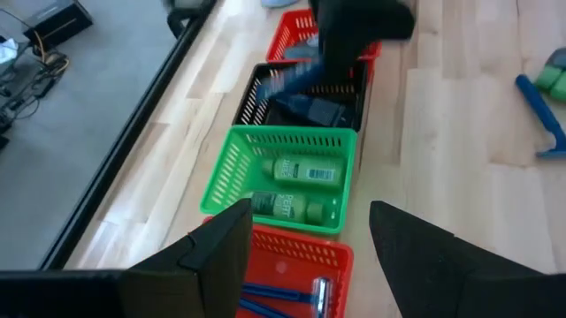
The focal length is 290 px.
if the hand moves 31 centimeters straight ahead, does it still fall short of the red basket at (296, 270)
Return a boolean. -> False
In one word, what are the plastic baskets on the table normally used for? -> Storage
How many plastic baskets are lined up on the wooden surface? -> There are four baskets in the line.
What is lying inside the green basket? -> Two green bottles
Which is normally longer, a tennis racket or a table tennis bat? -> A tennis racket is normally longer than a table tennis bat.
